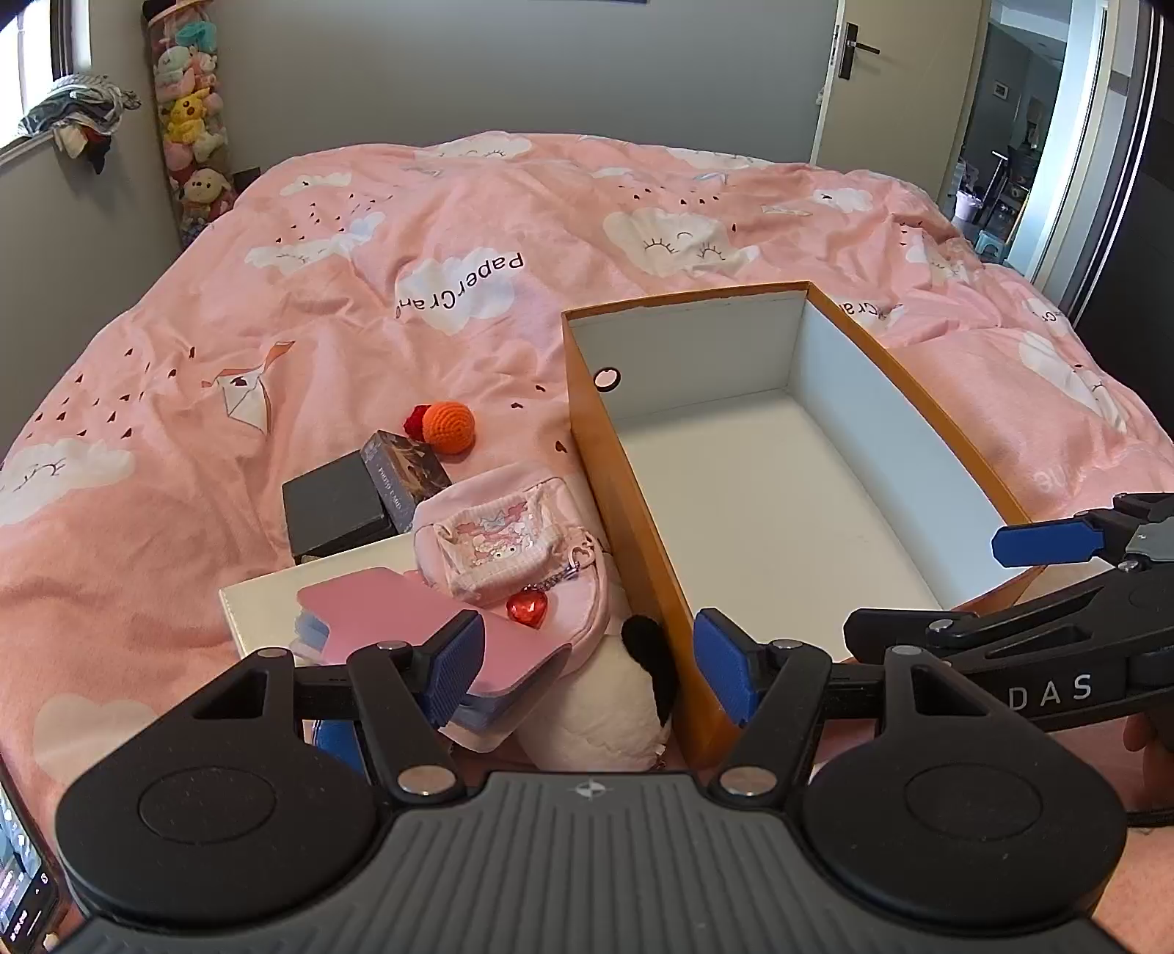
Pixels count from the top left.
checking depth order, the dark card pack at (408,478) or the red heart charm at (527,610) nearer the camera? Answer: The nearer one is the red heart charm.
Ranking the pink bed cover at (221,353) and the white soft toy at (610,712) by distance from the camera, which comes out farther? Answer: That's the pink bed cover.
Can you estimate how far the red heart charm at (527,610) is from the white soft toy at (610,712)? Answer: I'd say 6.0 cm.
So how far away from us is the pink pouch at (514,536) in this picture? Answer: Somewhere near 26.3 cm.
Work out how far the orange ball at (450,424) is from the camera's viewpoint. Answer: That's 38.9 cm.
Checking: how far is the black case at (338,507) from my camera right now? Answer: 33.4 cm, roughly.
